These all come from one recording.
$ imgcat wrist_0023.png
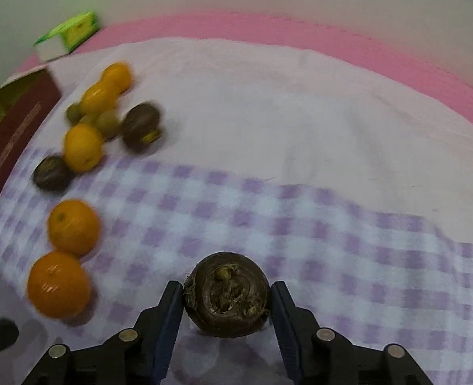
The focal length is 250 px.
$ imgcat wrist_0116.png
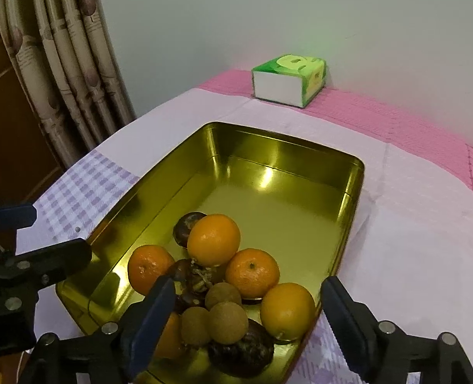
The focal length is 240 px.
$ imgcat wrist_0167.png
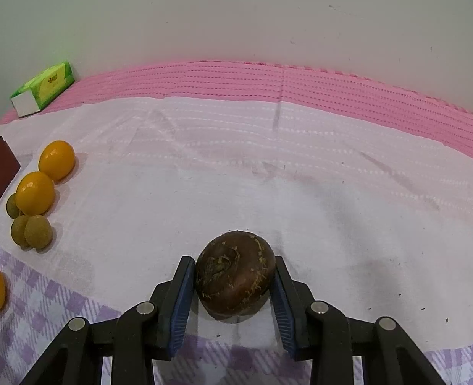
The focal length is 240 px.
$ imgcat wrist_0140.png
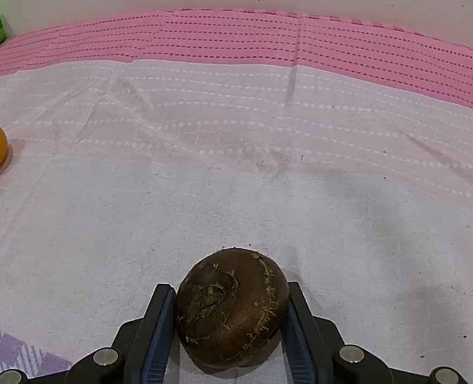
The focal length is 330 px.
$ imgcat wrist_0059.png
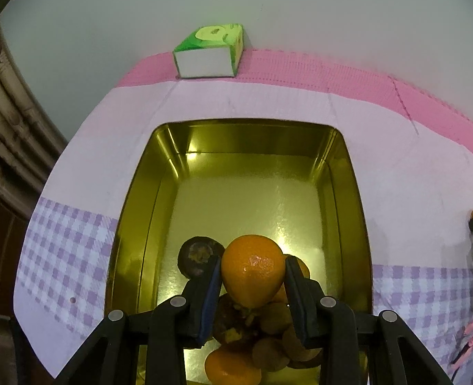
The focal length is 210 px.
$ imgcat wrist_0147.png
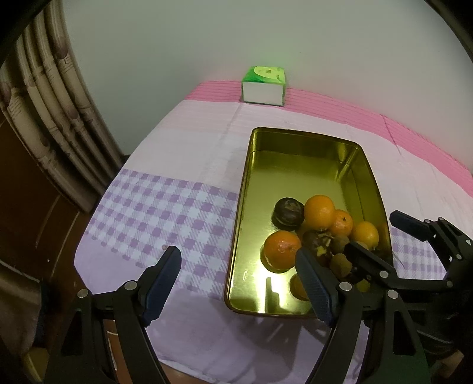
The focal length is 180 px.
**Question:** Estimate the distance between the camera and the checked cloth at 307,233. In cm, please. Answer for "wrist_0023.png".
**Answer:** Approximately 14.3 centimeters.

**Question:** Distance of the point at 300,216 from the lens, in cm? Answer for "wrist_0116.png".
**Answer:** 21.5 centimeters or so.

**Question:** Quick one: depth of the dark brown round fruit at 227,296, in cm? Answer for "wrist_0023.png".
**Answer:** Roughly 9.5 centimeters.

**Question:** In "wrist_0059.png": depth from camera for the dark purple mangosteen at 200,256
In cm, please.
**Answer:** It's 14.8 centimeters away.

